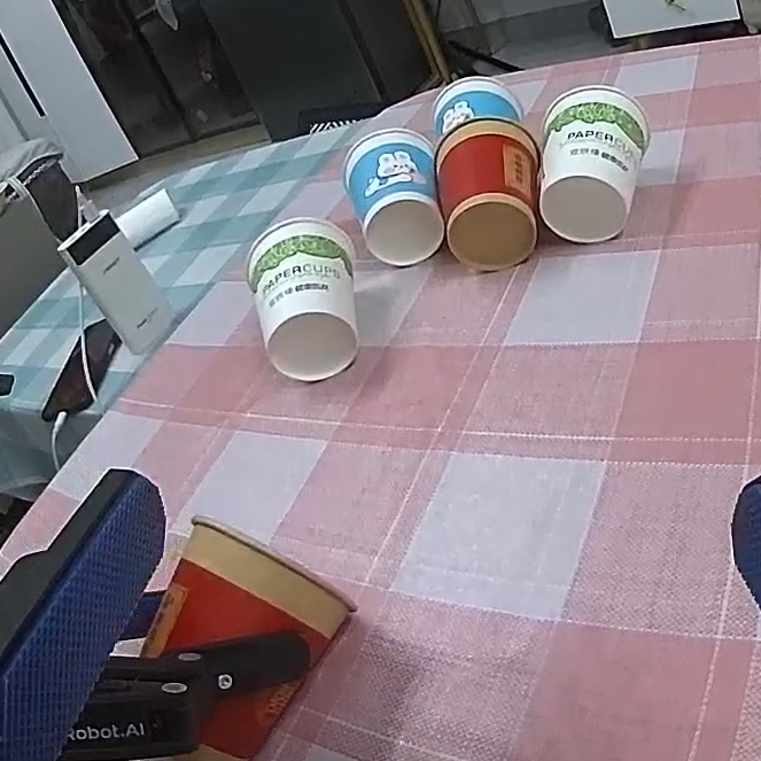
<question>I'm wondering whether the white-green cup located at (303,264) is less wide than 2 centimetres.</question>
<answer>No</answer>
<question>How distant is the red paper cup located at (488,161) from the white-green cup located at (303,264)? Tell me briefly.</question>
<answer>I get 13.0 centimetres.</answer>
<question>Ignore everything else; how wide is the red paper cup located at (488,161)? Tell me briefly.</question>
<answer>I'd estimate 6.2 centimetres.</answer>
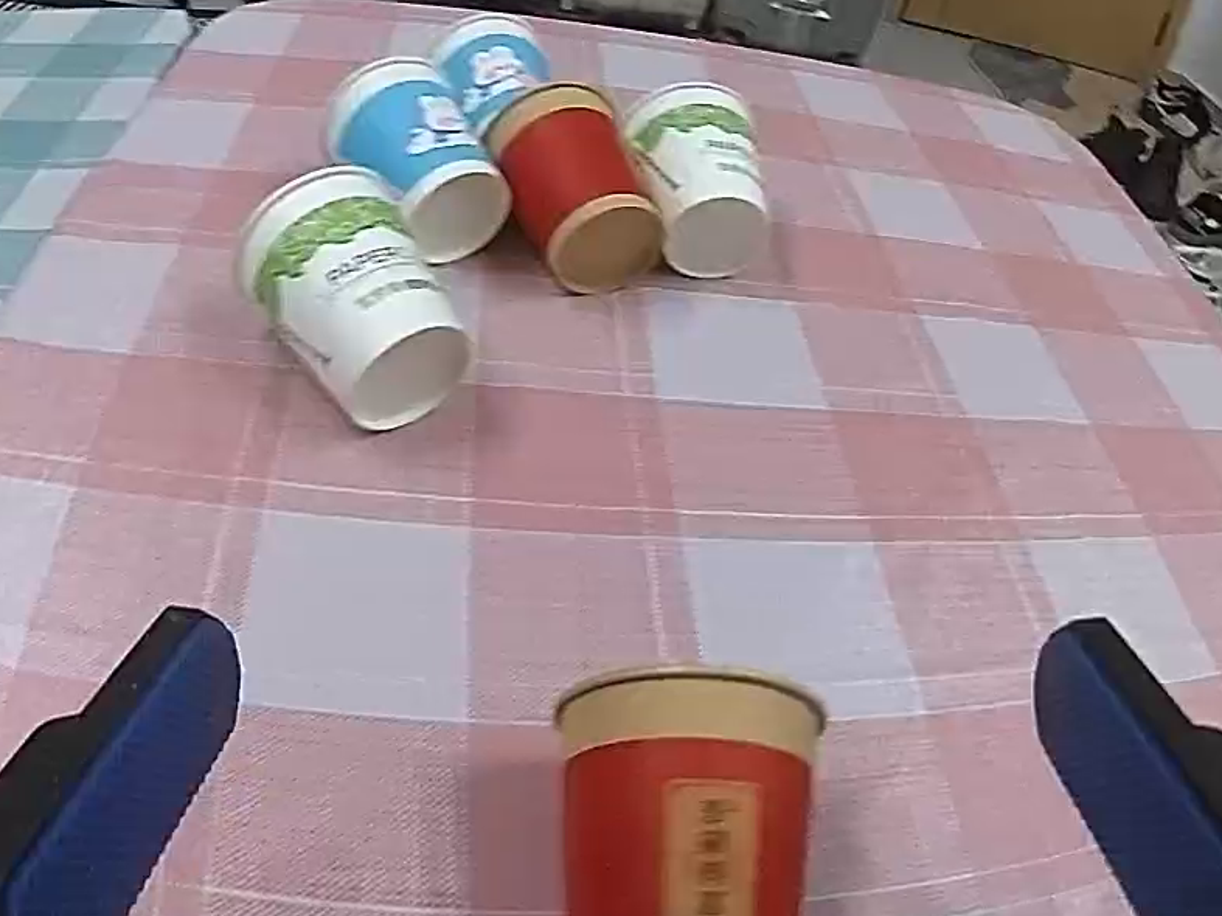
<question>I'm wondering whether the red cup located at (584,210) is less wide than 4 centimetres.</question>
<answer>No</answer>
<question>How distant is the red cup located at (584,210) from the red-and-kraft paper cup located at (688,772)? Tell me briefly.</question>
<answer>I get 26.4 centimetres.</answer>
